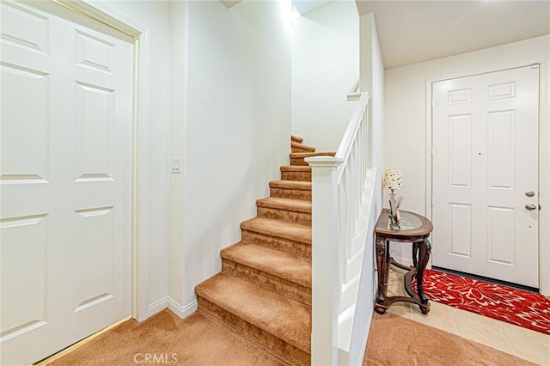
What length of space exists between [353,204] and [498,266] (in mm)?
2197

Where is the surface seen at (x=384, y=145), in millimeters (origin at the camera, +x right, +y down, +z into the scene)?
(1423, -486, 2971)

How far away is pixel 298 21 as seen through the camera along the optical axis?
12.9ft

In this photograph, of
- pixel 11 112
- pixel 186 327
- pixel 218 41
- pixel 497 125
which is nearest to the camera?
pixel 11 112

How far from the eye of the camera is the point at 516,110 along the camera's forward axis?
2.33 metres

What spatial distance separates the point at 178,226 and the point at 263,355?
1.03m

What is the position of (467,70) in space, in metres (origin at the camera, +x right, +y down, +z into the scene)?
(2.14, -1.25, 2.53)

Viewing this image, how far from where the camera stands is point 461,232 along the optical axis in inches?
102

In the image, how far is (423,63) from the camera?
9.02 ft

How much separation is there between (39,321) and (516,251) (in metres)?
3.94

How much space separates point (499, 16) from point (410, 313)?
2603 mm

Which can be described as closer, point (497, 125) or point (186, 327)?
point (186, 327)

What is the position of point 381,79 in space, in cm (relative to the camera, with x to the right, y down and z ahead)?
(118, -115, 254)

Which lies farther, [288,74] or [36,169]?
[288,74]

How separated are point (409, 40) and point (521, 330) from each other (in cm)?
264

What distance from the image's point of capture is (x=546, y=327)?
1.71 metres

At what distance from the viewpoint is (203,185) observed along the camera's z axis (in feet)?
6.06

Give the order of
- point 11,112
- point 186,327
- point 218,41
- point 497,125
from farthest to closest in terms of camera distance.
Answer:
1. point 497,125
2. point 218,41
3. point 186,327
4. point 11,112

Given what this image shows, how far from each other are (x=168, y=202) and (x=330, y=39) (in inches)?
136

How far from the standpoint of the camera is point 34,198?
4.12 ft

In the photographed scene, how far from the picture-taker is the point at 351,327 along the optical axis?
112cm

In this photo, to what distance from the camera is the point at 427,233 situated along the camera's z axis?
1.83 metres

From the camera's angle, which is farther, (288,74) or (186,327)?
(288,74)
